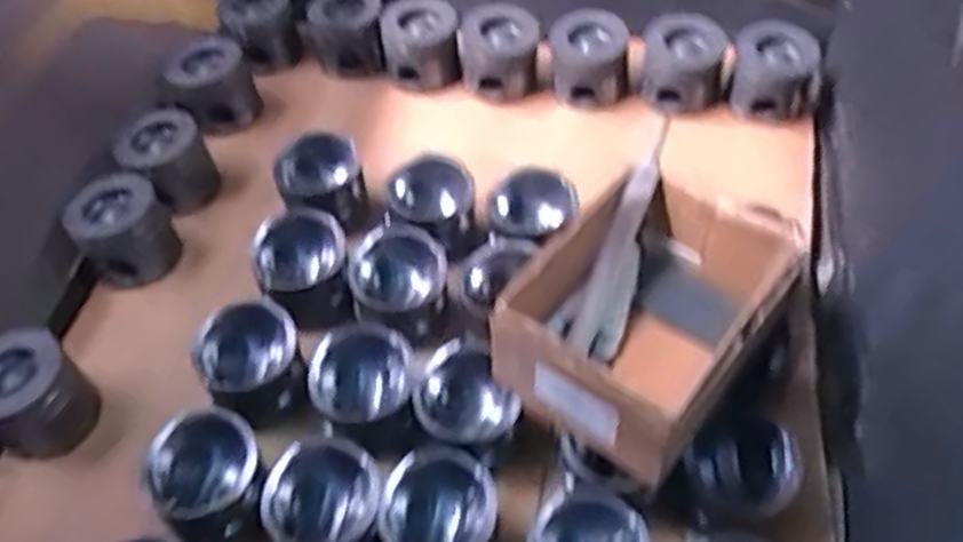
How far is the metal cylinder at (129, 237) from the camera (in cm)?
84.8
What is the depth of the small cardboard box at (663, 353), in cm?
66.2
